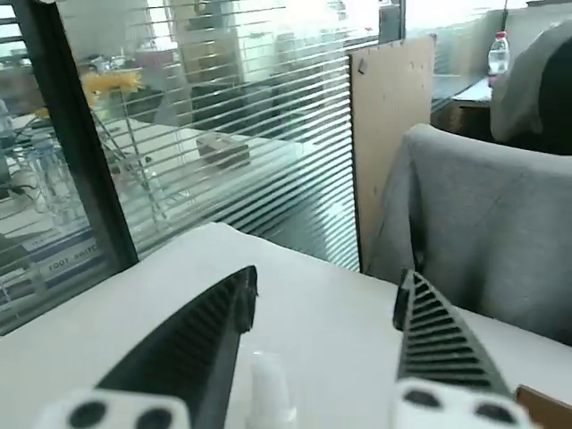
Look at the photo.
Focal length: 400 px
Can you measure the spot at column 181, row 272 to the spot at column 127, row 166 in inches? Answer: 8.0 inches.
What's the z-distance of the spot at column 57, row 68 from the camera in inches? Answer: 21.2 inches.
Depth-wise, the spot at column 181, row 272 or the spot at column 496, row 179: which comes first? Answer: The spot at column 496, row 179.
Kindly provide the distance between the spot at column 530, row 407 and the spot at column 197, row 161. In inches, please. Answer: 26.0 inches.
